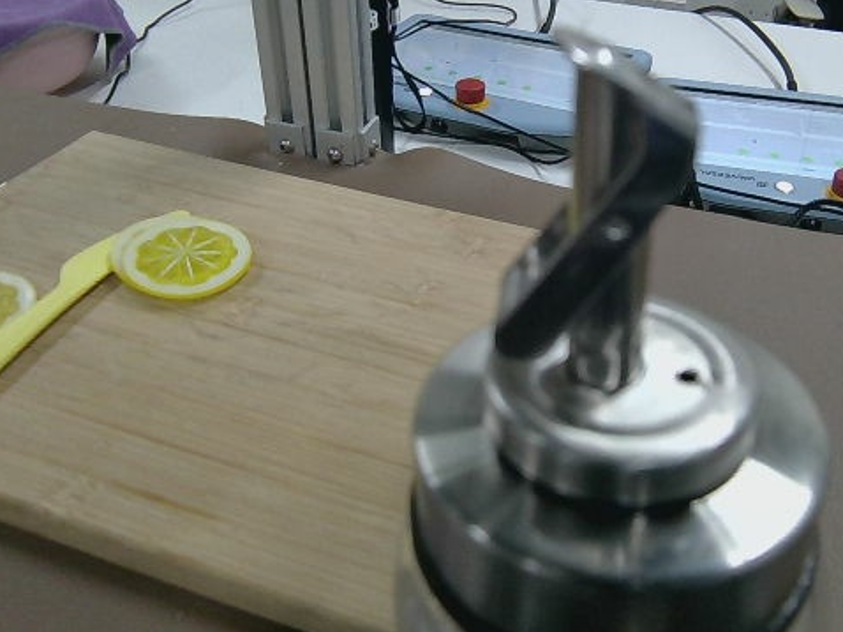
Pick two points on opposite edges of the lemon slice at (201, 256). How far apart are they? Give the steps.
Real span ≈ 6.4 cm
Edges: (111, 256), (251, 256)
Apparent span = 251 − 111 = 140 px
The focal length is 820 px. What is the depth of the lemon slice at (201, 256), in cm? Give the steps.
Distance = focal length × real span ÷ apparent span = 820 × 6.4 ÷ 140 = 37.5 cm
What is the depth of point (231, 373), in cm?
34.7
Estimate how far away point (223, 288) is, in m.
0.388
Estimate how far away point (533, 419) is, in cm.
15.9
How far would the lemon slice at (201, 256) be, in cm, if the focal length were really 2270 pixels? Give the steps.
Distance = focal length × real span ÷ apparent span = 2270 × 6.4 ÷ 140 = 103.8 cm
